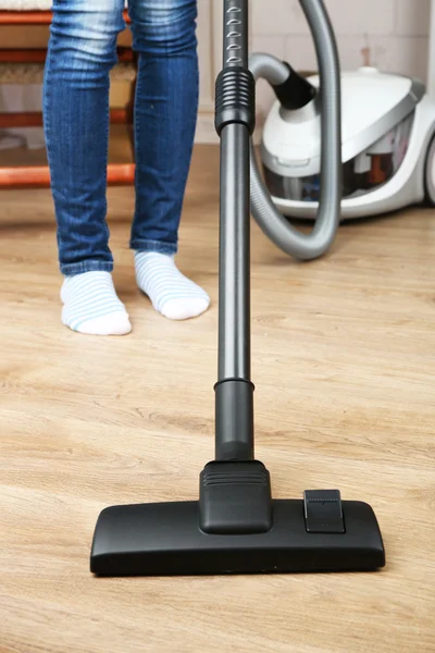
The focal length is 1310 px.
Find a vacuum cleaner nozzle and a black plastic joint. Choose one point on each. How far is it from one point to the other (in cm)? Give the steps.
Vacuum cleaner nozzle: pixel (238, 531), depth ≈ 119.8 cm
Black plastic joint: pixel (235, 499), depth ≈ 121.4 cm
Gap across the image ≈ 2.8 cm
Depth gap = 121.4 - 119.8 = 1.6 cm
Straight-line distance = √(gap across the image² + depth gap²) = √(2.8² + 1.6²) = 3.2 cm
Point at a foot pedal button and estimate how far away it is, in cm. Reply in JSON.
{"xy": [323, 512], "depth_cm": 121.5}
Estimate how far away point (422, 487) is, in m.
1.38
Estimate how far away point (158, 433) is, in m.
1.52
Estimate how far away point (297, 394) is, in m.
1.62
